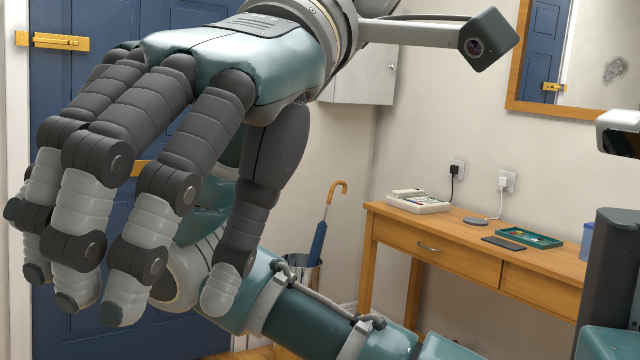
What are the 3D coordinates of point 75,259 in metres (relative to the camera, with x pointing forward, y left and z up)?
(0.178, 0.076, -0.025)

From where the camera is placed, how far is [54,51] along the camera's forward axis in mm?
2000

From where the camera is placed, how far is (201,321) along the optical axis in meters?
2.584

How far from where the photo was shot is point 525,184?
2290mm

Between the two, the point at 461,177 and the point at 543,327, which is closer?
the point at 543,327

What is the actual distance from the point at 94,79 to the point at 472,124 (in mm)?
2382

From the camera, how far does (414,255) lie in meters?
2.271

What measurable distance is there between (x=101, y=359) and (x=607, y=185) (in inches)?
80.88

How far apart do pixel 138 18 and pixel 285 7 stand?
6.722 ft

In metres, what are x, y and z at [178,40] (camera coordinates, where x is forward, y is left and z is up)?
(0.224, 0.055, 0.054)

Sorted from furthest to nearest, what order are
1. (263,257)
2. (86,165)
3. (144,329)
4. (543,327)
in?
1. (144,329)
2. (543,327)
3. (263,257)
4. (86,165)

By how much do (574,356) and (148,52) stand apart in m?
0.603

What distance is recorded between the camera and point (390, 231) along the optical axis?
236.6cm

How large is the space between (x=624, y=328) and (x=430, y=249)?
1.579 meters

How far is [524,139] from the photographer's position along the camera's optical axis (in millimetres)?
2284

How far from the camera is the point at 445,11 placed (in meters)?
2.572

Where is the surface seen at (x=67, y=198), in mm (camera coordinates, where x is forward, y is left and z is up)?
(180, 79, -6)

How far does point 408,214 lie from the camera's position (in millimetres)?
2328

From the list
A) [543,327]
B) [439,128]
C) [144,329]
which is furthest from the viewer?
[439,128]

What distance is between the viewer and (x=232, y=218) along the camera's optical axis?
0.903 ft

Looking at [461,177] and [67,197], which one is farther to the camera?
[461,177]

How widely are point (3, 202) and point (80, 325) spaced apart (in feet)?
1.898

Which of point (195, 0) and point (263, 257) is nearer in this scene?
point (263, 257)
